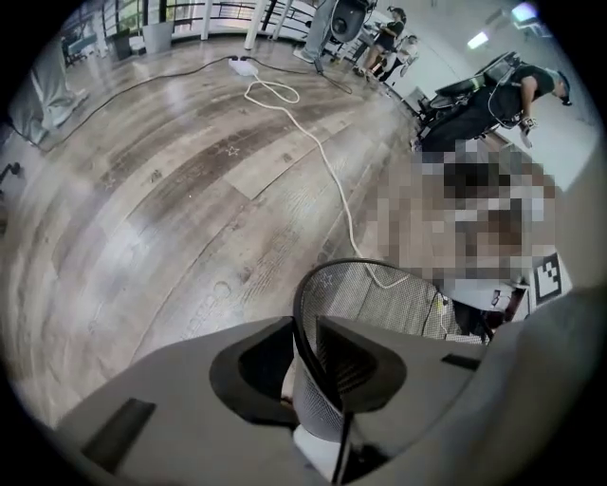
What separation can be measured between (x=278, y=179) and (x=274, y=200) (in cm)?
6.7

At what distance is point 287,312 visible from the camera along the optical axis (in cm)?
29.3

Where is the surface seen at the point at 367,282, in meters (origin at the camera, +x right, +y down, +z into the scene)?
(0.189, 0.114, 0.402)

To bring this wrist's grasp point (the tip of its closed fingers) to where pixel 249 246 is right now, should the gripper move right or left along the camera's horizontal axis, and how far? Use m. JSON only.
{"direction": "left", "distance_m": 0.124}

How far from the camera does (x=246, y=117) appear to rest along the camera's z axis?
1.195 feet

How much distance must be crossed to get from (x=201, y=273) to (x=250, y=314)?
0.417 ft

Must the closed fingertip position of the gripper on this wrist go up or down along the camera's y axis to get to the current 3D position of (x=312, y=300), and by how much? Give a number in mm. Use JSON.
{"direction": "down", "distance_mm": 77}

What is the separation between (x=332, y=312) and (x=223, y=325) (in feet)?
0.814

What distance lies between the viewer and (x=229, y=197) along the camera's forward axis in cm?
29.7

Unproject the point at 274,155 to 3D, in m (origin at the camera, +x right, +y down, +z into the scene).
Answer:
(-0.087, -0.260, 0.372)

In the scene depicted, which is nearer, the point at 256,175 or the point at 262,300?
the point at 262,300

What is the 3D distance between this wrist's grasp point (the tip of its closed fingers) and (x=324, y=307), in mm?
245

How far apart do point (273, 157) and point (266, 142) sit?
6.1 centimetres

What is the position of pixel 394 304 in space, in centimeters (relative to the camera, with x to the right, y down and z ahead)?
(31.2, 20.9, 43.2)

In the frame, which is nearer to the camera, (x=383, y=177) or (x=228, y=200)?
(x=228, y=200)

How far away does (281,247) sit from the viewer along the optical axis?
321mm

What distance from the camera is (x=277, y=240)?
12.62 inches

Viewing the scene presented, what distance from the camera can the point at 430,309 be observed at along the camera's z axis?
539 millimetres

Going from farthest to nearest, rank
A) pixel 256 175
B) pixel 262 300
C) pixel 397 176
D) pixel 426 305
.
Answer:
pixel 397 176 > pixel 426 305 > pixel 256 175 > pixel 262 300

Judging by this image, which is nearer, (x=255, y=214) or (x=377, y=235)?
(x=255, y=214)

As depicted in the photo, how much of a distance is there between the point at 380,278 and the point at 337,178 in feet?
1.184

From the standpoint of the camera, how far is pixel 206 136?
0.298 meters

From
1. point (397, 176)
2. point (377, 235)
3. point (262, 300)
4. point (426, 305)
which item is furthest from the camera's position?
point (397, 176)

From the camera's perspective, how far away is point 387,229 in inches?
19.88

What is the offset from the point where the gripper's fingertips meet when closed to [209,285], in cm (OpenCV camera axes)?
(-19.3, 2.6, 13.3)

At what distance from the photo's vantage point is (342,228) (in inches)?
16.08

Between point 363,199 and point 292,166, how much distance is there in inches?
10.77
